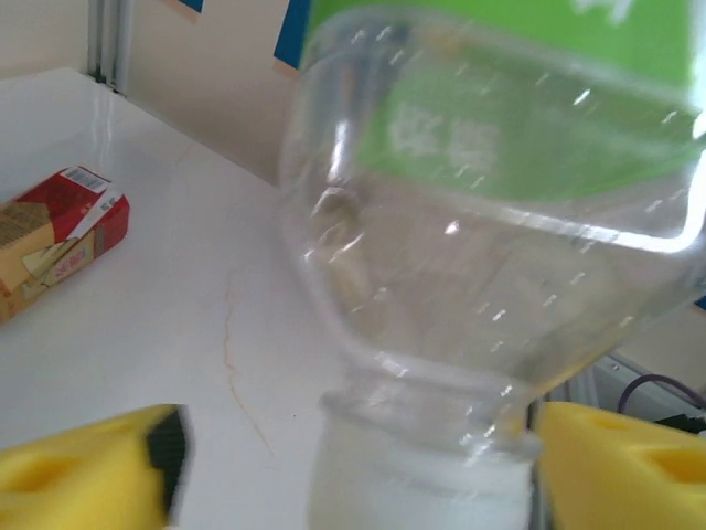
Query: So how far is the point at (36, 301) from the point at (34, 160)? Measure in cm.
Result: It comes to 18.6 centimeters.
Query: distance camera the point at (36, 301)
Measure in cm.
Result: Close to 33.9 centimeters.
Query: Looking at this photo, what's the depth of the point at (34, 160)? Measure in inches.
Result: 17.3 inches from the camera.
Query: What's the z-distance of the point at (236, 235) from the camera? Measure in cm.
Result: Close to 48.7 centimeters.
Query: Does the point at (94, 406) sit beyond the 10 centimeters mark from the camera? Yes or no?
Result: yes
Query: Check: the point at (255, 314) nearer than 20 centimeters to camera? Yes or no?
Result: no
